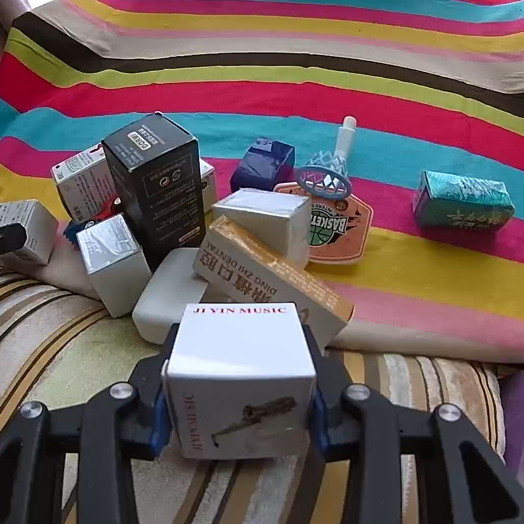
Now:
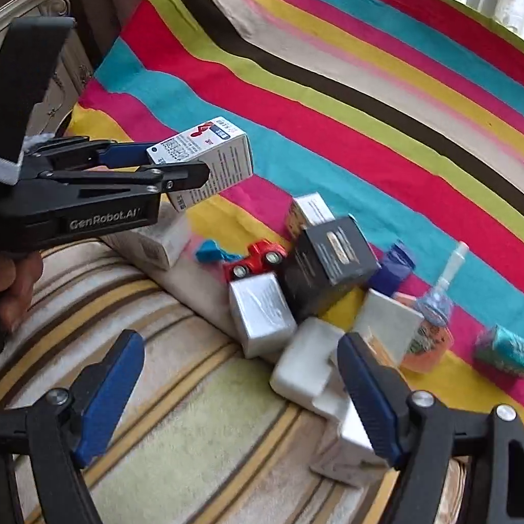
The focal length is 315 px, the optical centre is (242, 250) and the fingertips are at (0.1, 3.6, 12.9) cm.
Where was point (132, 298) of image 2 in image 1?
[3, 297]
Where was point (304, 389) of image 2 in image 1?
[167, 318]
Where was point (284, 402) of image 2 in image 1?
[158, 349]
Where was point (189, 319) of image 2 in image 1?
[60, 299]
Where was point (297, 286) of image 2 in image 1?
[134, 211]
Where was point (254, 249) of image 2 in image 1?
[107, 205]
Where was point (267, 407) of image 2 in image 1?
[136, 361]
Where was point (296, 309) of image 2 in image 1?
[144, 238]
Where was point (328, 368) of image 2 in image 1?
[200, 286]
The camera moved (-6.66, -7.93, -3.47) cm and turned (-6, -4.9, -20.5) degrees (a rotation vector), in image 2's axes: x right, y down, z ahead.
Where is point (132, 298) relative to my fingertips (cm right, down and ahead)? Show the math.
In image 1: (3, 297)
Lens distortion: too large to triangulate
Depth by eye ≈ 22.0 cm
Right of the camera ≈ -8.1 cm
Down from the camera ≈ 3.6 cm
Offset = (right, down, depth) - fingertips = (-8.1, 3.6, 22.0) - (0.1, 3.6, 12.9) = (-8.2, 0.0, 9.1) cm
Would the fingertips close on that exact spot? no
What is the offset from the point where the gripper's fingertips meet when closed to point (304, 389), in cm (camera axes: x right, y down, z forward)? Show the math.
In image 1: (167, 318)
Lens distortion: too large to triangulate
Depth by eye ≈ 18.1 cm
Right of the camera ≈ 3.9 cm
Down from the camera ≈ 8.8 cm
Offset = (right, down, depth) - fingertips = (3.9, 8.8, 18.1) - (0.1, 3.6, 12.9) = (3.8, 5.2, 5.2) cm
Would the fingertips close on that exact spot? no
